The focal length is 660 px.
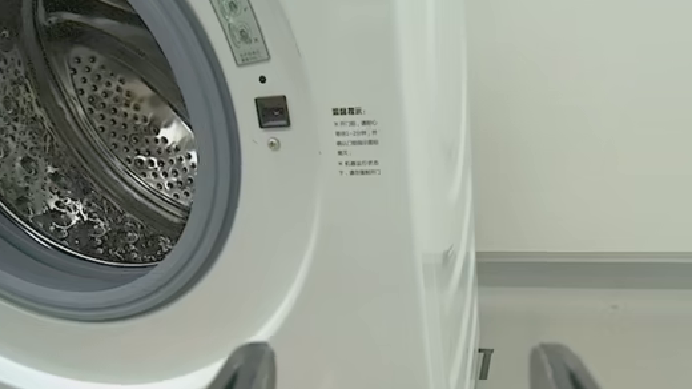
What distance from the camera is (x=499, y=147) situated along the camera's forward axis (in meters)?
1.013

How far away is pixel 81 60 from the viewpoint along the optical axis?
833 millimetres

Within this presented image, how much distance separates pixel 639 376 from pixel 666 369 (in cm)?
4.3

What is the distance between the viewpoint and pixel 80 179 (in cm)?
83.3

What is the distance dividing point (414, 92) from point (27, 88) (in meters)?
0.568

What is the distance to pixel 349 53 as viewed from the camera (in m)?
0.402

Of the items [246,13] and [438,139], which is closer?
[246,13]

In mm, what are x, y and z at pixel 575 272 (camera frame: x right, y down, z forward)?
(409, 137, 1150)

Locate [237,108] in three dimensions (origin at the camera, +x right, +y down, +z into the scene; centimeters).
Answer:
(-7.0, -5.5, 44.9)

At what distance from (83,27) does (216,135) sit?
1.473 feet

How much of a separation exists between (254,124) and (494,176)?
0.650 metres

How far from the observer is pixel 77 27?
0.819 metres

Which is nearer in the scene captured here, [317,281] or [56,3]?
[317,281]

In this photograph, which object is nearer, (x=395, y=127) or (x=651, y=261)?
(x=395, y=127)

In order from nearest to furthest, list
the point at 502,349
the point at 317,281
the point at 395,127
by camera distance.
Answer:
the point at 395,127
the point at 317,281
the point at 502,349

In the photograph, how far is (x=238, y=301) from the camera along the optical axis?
1.660ft

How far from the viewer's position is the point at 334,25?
0.398 meters

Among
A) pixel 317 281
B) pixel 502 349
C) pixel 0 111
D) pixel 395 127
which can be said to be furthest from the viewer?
pixel 502 349

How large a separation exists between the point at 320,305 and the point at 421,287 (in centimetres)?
7.6

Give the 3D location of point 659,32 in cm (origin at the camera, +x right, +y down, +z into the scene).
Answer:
(41.7, -21.3, 89.5)

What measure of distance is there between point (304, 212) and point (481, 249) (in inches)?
26.91

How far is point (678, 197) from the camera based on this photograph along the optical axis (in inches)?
38.43

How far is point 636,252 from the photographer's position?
3.372ft
